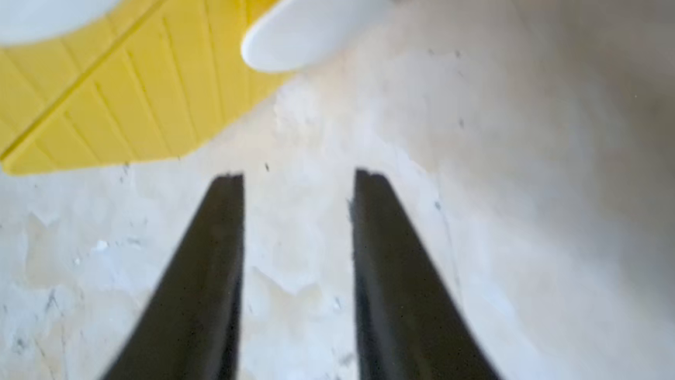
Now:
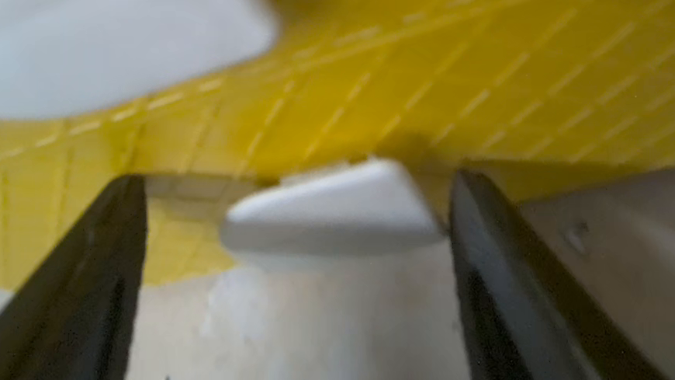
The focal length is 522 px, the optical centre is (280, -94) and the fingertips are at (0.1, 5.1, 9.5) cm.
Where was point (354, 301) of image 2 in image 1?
[365, 65]
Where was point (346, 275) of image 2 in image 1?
[355, 52]
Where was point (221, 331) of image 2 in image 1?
[289, 124]
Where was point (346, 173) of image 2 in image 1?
out of view
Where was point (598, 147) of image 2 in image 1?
out of view
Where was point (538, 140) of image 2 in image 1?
out of view
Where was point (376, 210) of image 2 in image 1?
[337, 0]
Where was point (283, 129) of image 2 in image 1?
out of view
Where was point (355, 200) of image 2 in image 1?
[316, 6]
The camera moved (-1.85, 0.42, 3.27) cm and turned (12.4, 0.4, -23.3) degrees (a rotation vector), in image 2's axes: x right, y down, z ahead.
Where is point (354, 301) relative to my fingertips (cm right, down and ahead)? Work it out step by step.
Match in image 1: (365, 65)
Lens distortion: small
With the camera's turn undone = (365, 65) rotated by (-12.4, -0.4, 23.3) degrees = (269, 219)
Parallax in x = 269 - 354 = -85 px
Pixels from centre = 269 - 280 = -11 px
Depth = (focal length · move right - pixels from centre · move ahead) / parallax = (522 · (-1.85) - (-11) · 3.27) / (-85) = (-965.7 - (-35.97)) / (-85) = -929.73 / (-85) = 10.9 cm
Right of the camera ≈ 1.5 cm
Down from the camera ≈ 7.7 cm
From the fingertips = (right, down, depth) - fingertips = (1.5, 7.7, 10.9) - (0.1, 5.1, 9.5) = (1.4, 2.6, 1.4) cm
Is that point where the fingertips would close? no
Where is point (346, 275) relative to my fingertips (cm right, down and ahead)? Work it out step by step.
Match in image 1: (355, 52)
Lens distortion: small
With the camera's turn undone = (355, 52) rotated by (-12.4, -0.4, 23.3) degrees = (264, 200)
Parallax in x = 264 - 346 = -82 px
Pixels from centre = 264 - 280 = -16 px
Depth = (focal length · move right - pixels from centre · move ahead) / parallax = (522 · (-1.85) - (-16) · 3.27) / (-82) = (-965.7 - (-52.32)) / (-82) = -913.38 / (-82) = 11.1 cm
Right of the camera ≈ 1.4 cm
Down from the camera ≈ 7.3 cm
From the fingertips = (right, down, depth) - fingertips = (1.4, 7.3, 11.1) - (0.1, 5.1, 9.5) = (1.3, 2.2, 1.6) cm
Is that point where the fingertips would close? no
